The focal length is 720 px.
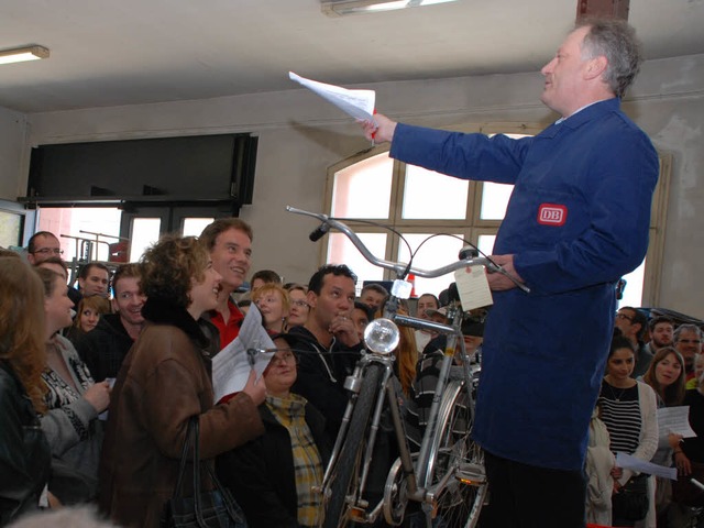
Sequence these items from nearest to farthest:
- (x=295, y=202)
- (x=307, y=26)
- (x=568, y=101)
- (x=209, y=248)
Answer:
(x=568, y=101)
(x=209, y=248)
(x=307, y=26)
(x=295, y=202)

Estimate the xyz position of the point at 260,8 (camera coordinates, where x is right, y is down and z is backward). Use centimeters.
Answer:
(-90, -250, -702)

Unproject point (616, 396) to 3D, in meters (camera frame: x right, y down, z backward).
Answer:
(1.64, 0.82, -4.44)

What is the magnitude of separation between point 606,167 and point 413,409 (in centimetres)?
177

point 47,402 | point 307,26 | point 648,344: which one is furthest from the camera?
point 307,26

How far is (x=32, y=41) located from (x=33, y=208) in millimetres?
4004

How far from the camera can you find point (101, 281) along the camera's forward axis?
498 cm

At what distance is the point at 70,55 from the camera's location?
901 cm

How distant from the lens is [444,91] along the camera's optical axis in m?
8.47

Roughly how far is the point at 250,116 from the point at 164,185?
169 cm

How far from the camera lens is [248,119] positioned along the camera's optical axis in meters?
9.91

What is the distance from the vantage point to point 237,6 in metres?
7.04

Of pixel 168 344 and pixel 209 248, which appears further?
pixel 209 248

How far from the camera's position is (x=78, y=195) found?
37.0ft

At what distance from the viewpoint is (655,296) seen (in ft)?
23.0

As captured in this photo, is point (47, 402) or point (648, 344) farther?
point (648, 344)

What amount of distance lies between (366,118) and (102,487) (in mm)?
1428

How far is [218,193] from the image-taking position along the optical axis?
32.3 feet

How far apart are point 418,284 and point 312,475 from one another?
5.48m

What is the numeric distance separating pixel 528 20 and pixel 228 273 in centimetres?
469

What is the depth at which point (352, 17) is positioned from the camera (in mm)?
6953

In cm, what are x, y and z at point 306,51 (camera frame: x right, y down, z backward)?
(-51, -238, -802)
